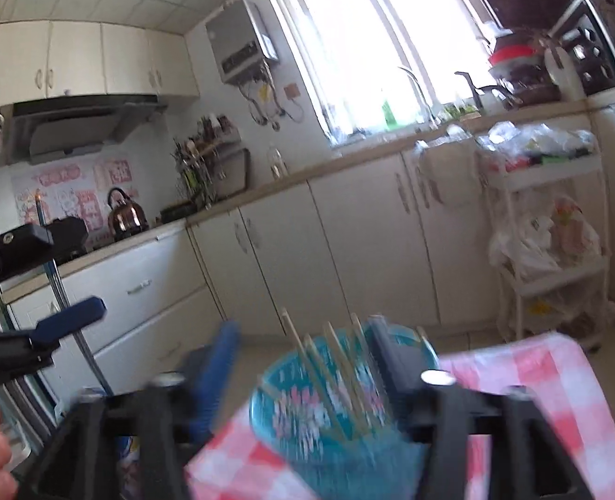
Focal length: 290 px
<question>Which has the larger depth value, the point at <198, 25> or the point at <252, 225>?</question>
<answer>the point at <198, 25></answer>
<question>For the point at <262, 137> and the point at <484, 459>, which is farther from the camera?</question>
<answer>the point at <262, 137></answer>
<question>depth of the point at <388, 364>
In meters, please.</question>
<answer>roughly 0.09 meters</answer>
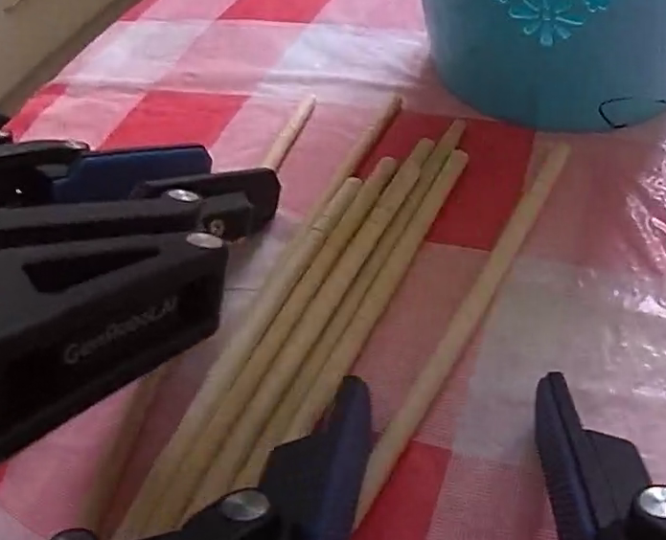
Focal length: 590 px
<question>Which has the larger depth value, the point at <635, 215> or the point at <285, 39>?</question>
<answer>the point at <285, 39></answer>
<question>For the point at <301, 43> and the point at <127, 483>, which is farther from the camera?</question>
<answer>the point at <301, 43></answer>
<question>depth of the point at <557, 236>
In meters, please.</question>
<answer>roughly 0.15 meters</answer>
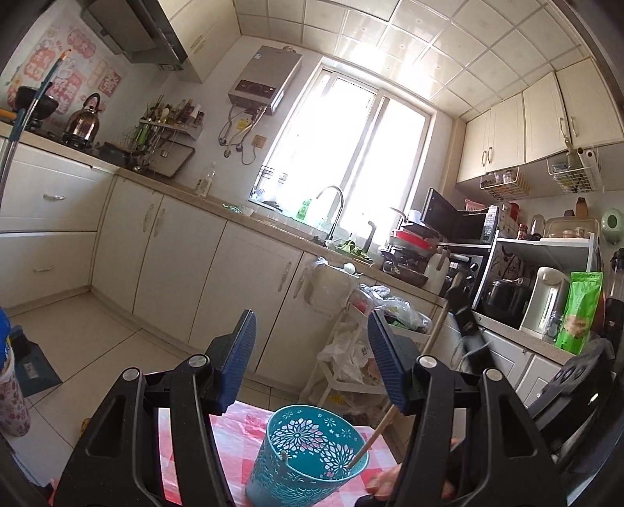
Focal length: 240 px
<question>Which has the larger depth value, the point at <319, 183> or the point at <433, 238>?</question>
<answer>the point at <319, 183></answer>
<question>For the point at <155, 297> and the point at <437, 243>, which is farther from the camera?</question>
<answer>the point at <437, 243></answer>
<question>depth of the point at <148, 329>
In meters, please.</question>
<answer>roughly 1.04 meters</answer>
